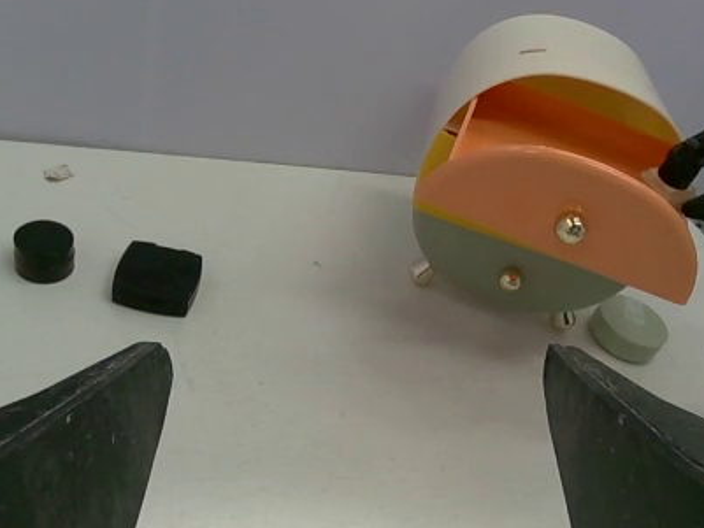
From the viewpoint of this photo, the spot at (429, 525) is 49 centimeters away.
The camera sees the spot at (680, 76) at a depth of 85 centimeters.
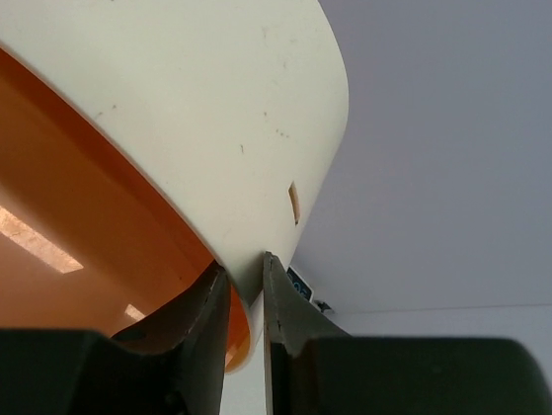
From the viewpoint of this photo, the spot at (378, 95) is 32 centimeters away.
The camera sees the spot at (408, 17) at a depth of 27 centimeters.
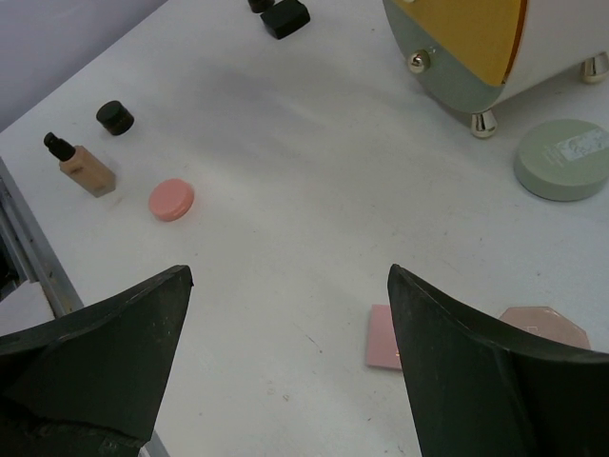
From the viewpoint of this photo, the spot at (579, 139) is 32 centimeters away.
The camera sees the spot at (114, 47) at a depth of 75 centimeters.
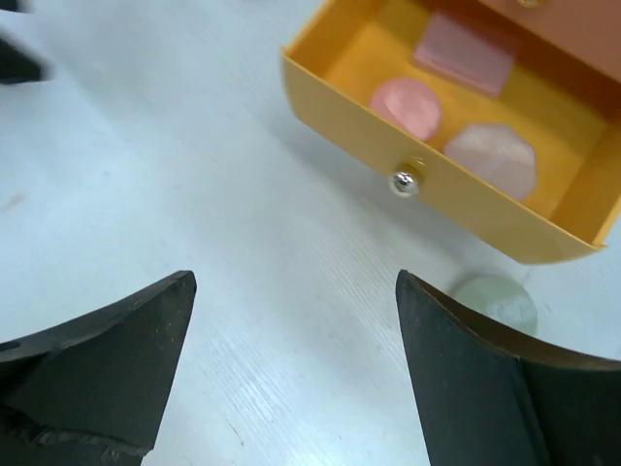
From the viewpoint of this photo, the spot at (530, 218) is 22 centimeters away.
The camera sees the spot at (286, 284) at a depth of 38 centimeters.
